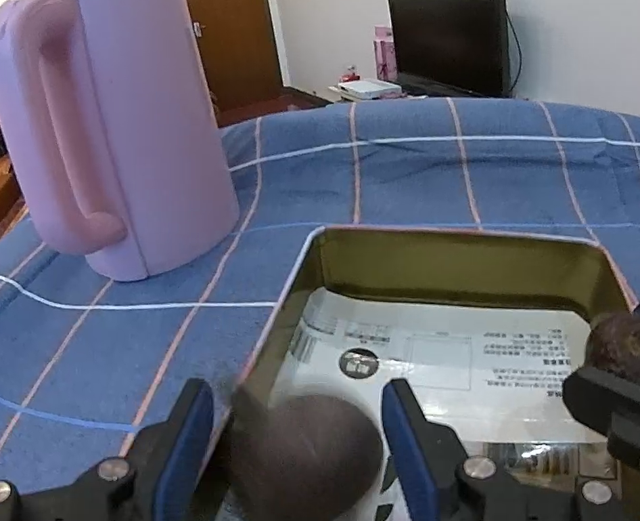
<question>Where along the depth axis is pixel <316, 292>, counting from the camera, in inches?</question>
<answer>Around 8.6 inches.</answer>
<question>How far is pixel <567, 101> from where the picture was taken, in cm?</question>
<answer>The camera is 124.7 centimetres from pixel <567, 101>.</answer>
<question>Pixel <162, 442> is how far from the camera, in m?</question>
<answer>It's roughly 0.081 metres from the lens.</answer>
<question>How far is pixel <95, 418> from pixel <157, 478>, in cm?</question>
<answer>Somewhere around 13.7 centimetres.</answer>
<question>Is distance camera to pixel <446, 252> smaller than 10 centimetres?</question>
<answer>No</answer>
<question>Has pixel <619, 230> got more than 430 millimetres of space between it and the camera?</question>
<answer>No</answer>
